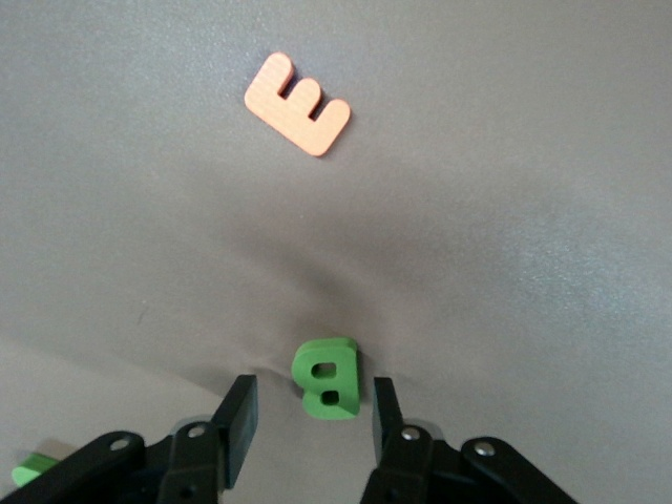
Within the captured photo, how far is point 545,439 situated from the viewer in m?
0.17

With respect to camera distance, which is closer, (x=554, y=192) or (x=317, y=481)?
(x=554, y=192)

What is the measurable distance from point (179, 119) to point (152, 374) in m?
0.10

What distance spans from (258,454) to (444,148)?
0.477 feet

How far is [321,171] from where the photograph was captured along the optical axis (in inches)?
5.67

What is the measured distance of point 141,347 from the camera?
16.1 centimetres

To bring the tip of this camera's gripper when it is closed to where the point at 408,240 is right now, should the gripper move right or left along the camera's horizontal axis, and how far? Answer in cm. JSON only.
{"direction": "right", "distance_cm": 3.6}

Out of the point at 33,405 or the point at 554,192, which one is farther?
the point at 33,405

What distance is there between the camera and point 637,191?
0.477 ft

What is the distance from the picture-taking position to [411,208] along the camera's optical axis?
147 millimetres

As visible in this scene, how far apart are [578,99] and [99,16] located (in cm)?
16.2

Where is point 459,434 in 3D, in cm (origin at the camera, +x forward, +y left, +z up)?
(17.1, -5.1, -7.5)

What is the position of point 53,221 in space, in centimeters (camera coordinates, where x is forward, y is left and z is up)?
(14.8, 10.5, 1.3)

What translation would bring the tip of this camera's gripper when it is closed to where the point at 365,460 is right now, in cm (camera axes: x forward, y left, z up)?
(1.0, -2.2, -2.6)

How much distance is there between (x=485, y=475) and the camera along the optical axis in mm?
98

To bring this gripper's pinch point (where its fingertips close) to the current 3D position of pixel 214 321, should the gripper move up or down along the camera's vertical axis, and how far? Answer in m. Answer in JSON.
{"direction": "up", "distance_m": 0.037}

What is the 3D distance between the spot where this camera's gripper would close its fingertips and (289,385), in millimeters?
14

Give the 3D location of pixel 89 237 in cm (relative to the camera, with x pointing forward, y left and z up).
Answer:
(15.0, 9.3, 0.7)

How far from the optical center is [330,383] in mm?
157

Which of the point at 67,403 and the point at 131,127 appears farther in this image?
the point at 67,403

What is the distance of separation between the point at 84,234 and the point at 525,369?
0.585 ft

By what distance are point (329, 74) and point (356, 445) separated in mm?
147

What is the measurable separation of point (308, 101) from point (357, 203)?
0.126ft

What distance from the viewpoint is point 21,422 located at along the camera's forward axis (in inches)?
6.70

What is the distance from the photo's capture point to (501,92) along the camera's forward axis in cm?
13.7
